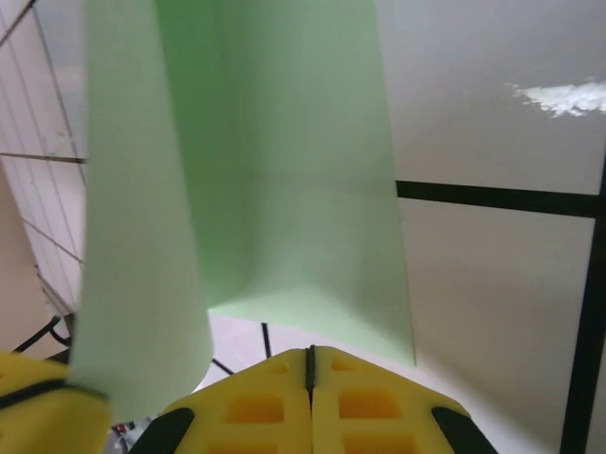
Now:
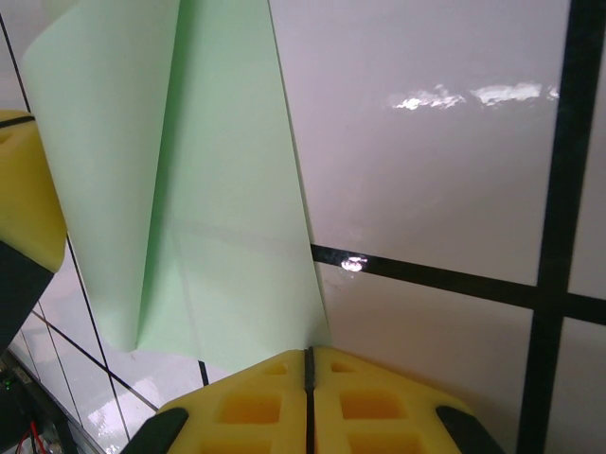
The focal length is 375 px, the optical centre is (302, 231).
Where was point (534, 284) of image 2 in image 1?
[597, 193]
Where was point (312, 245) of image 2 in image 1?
[397, 181]
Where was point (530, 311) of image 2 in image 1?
[591, 219]
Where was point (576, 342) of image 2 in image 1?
out of view
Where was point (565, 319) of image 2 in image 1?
out of view
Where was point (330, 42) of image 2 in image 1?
out of view
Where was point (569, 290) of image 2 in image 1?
out of view
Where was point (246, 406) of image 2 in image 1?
on the gripper
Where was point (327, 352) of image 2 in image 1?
on the gripper
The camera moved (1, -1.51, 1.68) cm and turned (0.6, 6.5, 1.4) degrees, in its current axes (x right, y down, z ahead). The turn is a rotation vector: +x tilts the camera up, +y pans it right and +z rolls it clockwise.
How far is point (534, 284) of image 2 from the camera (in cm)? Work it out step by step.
Same point in image 1: (597, 193)
Lens distortion: small
Without the rotation = (597, 193) rotated by (-0.6, -6.5, -1.4) degrees = (532, 194)
Shift in y = 194 - 284 = -90 px
Pixels from centre = 194 - 231 = -37 px
Depth = (focal length * move down - pixels from centre * move ahead) / shift = (375 * (-1.51) - (-37) * 1.68) / (-90) = (-566.25 - (-62.16)) / (-90) = -504.09 / (-90) = 5.6 cm
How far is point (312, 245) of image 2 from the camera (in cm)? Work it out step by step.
Same point in image 1: (397, 181)
Lens distortion: small
Without the rotation = (397, 181) rotated by (-0.6, -6.5, -1.4) degrees = (352, 184)
Shift in y = 184 - 245 = -61 px
Pixels from centre = 184 - 231 = -47 px
Depth = (focal length * move down - pixels from centre * move ahead) / shift = (375 * (-1.51) - (-47) * 1.68) / (-61) = (-566.25 - (-78.96)) / (-61) = -487.29 / (-61) = 8.0 cm
